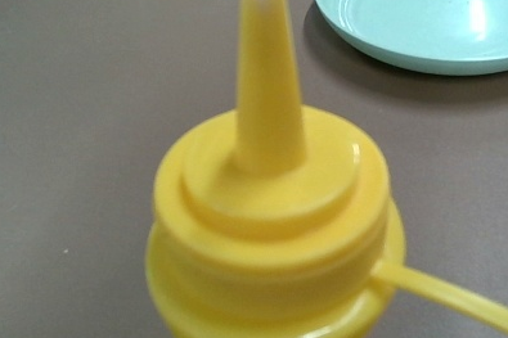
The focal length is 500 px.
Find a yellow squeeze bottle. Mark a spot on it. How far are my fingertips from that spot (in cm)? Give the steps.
Where the fingertips would meet: pixel (295, 328), depth ~ 16.4 cm
Yellow squeeze bottle: pixel (275, 228), depth ~ 7.3 cm
Ahead = object depth - fingertip depth = 7.3 - 16.4 = -9.1 cm
Right of the fingertips ~ 0.3 cm
Down from the fingertips ~ -4.8 cm
Total distance = sqrt(ahead**2 + right**2 + down**2) = sqrt((-9.1)**2 + 0.3**2 + (-4.8)**2) = 10.3 cm
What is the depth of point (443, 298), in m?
0.173
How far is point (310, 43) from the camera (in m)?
0.355
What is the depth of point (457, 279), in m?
0.223
